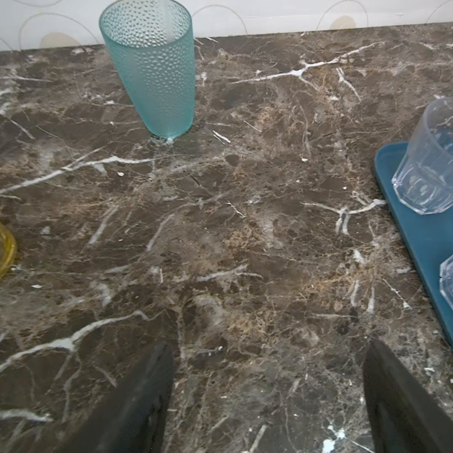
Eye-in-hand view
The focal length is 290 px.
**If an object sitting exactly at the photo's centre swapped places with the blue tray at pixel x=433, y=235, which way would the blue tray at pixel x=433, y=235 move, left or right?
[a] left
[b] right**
[a]

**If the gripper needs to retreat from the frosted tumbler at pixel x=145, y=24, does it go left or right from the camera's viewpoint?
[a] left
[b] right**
[b]

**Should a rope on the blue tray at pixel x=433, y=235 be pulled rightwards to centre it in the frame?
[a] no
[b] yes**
[a]

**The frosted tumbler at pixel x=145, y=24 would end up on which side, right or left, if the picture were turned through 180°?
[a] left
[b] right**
[b]

